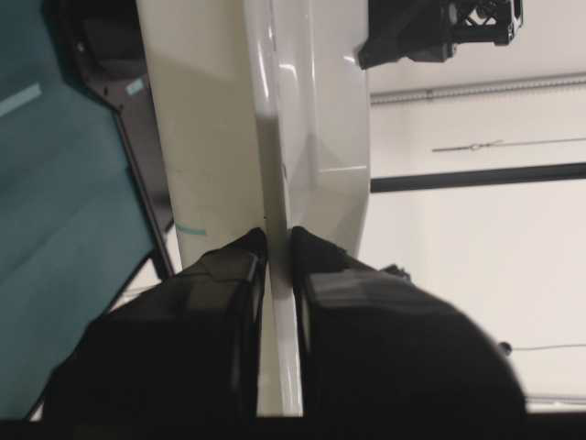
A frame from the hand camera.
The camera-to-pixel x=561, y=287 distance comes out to 1.4 m.
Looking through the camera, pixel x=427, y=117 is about 1.3 m away.
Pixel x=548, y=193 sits 1.3 m from the camera.
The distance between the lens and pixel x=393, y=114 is 1.3 m.
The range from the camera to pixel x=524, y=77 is 1.2 m.
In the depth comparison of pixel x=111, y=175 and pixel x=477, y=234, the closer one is pixel x=111, y=175.
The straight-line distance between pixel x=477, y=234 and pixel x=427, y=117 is 0.3 m.
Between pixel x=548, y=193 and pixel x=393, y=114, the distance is 0.4 m.
